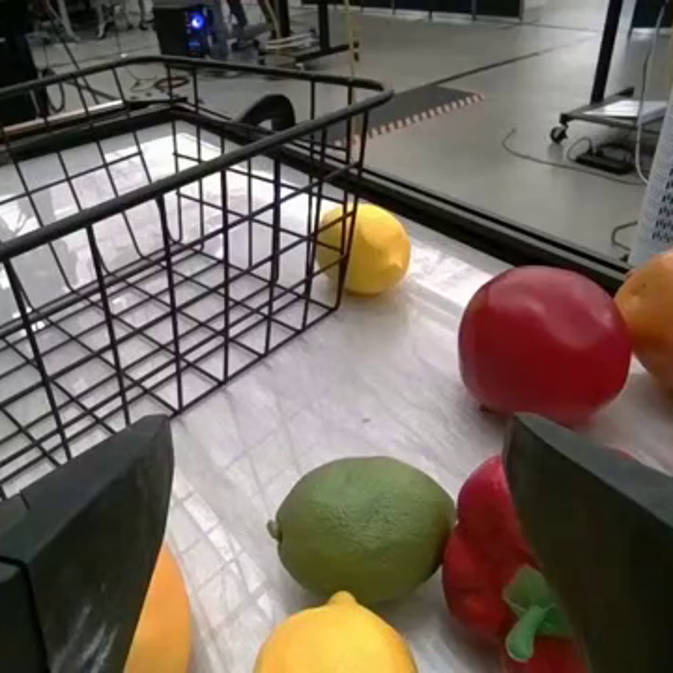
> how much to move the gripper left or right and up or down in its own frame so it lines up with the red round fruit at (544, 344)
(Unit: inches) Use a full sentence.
It's 3.9 inches to the right and 1.4 inches down in the gripper's frame.
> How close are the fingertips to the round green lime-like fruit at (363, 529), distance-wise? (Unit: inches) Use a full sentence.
Distance from the claw tips to the round green lime-like fruit at (363, 529) is estimated at 4.1 inches.
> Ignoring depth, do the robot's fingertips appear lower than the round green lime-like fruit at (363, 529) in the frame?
No.
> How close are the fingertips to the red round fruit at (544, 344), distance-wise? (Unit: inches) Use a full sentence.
Distance from the claw tips to the red round fruit at (544, 344) is estimated at 7.0 inches.
